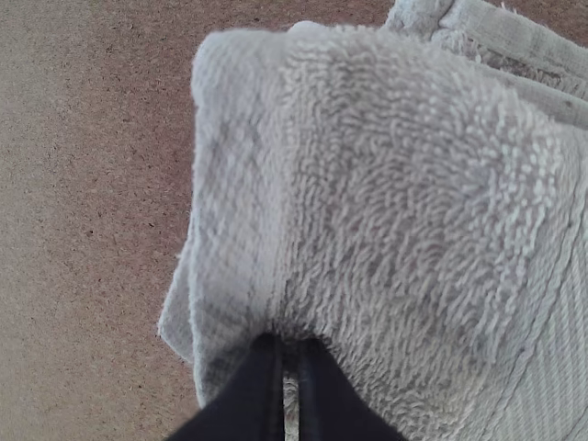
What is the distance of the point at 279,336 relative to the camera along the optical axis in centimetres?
9.6

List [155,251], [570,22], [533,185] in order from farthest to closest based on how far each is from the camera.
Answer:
[155,251] > [570,22] > [533,185]

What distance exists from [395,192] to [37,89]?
143 mm

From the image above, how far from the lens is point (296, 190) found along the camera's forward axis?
9.1 cm

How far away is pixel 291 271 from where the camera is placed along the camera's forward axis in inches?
3.66

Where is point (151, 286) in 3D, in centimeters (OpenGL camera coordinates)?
(-4.5, -1.6, -14.6)

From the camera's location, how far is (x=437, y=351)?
0.315ft

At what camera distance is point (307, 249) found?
93 mm

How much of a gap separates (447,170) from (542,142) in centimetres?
2.0

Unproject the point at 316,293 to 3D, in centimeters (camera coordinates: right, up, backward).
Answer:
(0.3, -1.1, -9.4)

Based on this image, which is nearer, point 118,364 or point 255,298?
point 255,298

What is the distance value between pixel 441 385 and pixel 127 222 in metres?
0.102

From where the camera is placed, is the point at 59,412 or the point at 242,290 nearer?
the point at 242,290

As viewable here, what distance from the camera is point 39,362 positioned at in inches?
6.50

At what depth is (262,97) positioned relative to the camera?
89mm

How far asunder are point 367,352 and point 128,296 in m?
0.085

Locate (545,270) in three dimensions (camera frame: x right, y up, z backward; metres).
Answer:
(0.048, -0.008, -0.089)

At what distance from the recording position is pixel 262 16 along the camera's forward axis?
0.432 feet

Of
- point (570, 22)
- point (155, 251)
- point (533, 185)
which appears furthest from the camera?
point (155, 251)

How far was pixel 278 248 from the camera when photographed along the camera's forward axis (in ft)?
0.303

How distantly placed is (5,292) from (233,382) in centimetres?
14.8

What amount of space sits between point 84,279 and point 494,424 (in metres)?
0.131

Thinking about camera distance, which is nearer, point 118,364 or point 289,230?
point 289,230
